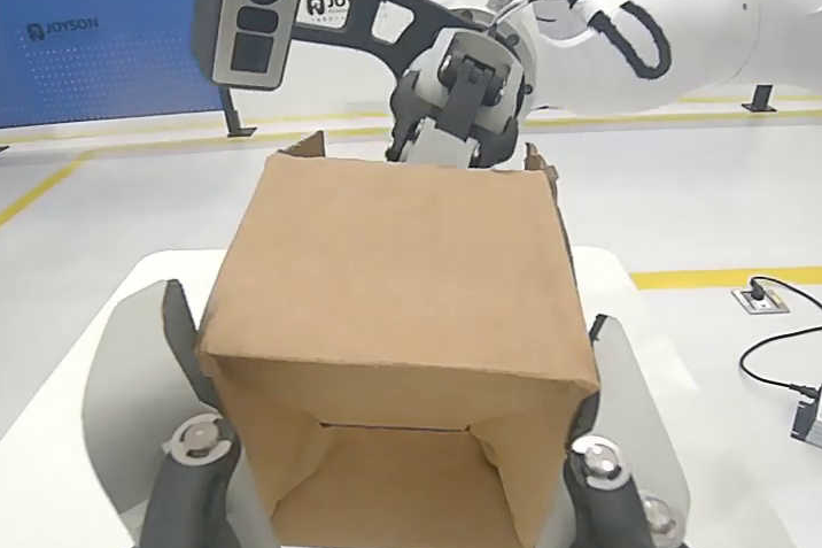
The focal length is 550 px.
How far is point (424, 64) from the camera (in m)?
0.214
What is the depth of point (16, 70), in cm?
283.4
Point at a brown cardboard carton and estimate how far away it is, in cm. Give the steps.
Location: (395, 352)
Edges: (200, 342), (595, 370)
Apparent span = √((595 - 200)² + (370 - 342)²) = 396 px
True span ≈ 7.4 cm
Depth = focal length × true span / apparent span = 550 × 7.4 / 396 = 10.3 cm
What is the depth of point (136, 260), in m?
1.957
